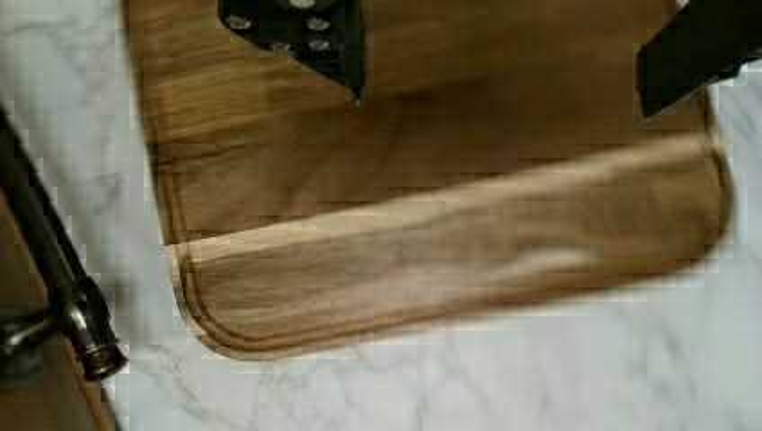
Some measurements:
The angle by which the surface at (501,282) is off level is 2 degrees.
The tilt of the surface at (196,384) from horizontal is 0 degrees.
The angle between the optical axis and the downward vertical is 4 degrees.
